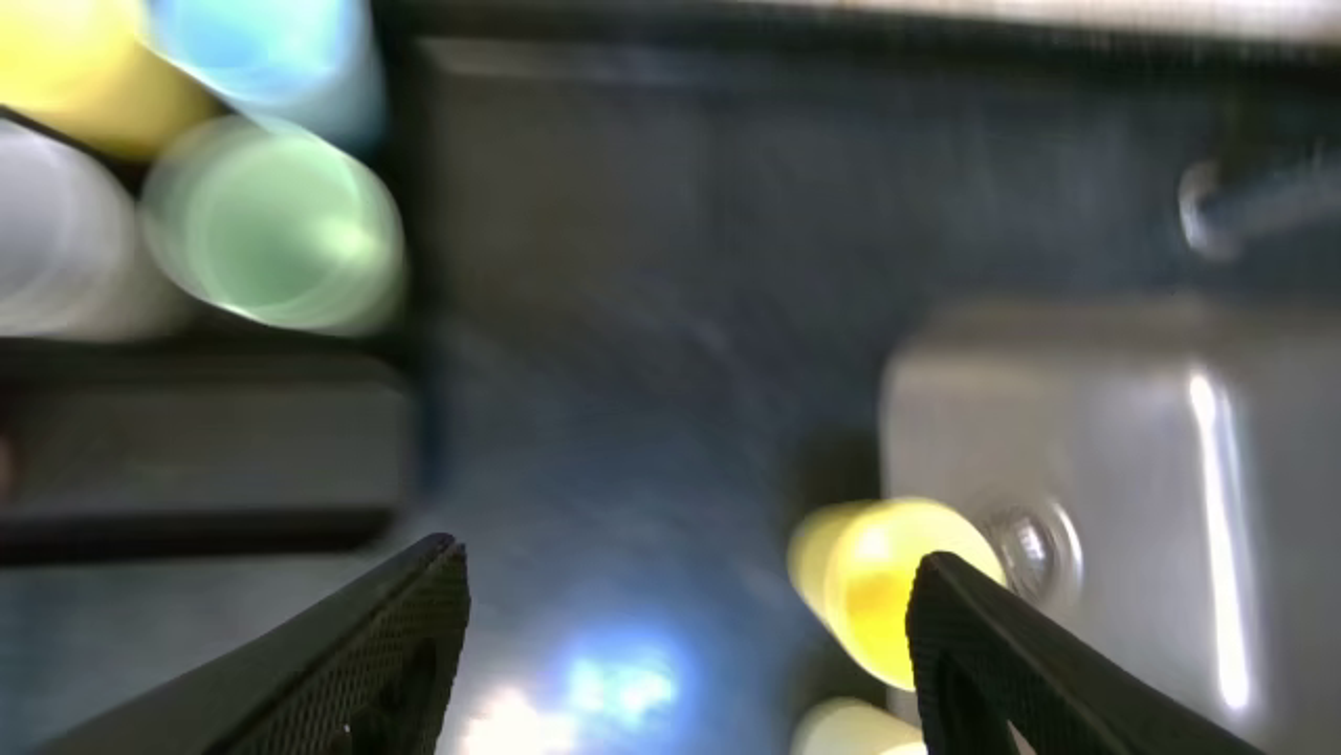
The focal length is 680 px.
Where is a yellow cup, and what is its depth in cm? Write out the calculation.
Pixel: (860, 548)
Edge pixels: (834, 632), (946, 505)
Size in pixels = √((946 - 834)² + (632 - 505)²) = 169 px
Real size ≈ 7.6 cm
Depth = focal length × real size / size in pixels = 680 × 7.6 / 169 = 30.6 cm
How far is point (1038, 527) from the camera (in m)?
0.396
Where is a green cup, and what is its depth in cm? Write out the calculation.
Pixel: (273, 221)
Edge pixels: (248, 318), (309, 133)
Size in pixels = √((309 - 248)² + (318 - 133)²) = 195 px
Real size ≈ 7.7 cm
Depth = focal length × real size / size in pixels = 680 × 7.7 / 195 = 26.9 cm
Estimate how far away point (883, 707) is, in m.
0.357
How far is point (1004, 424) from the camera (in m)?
0.401
